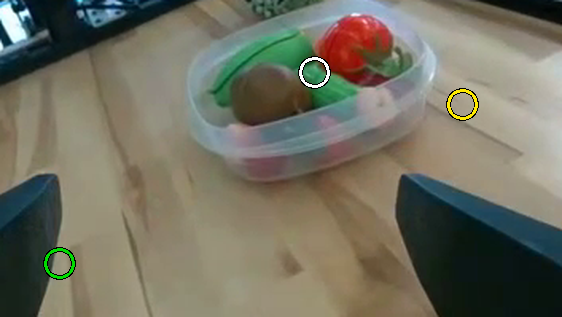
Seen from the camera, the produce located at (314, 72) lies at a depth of 0.38 m.
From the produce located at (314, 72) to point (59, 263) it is 0.22 m.
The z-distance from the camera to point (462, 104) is 0.37 m.
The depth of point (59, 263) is 0.34 m.
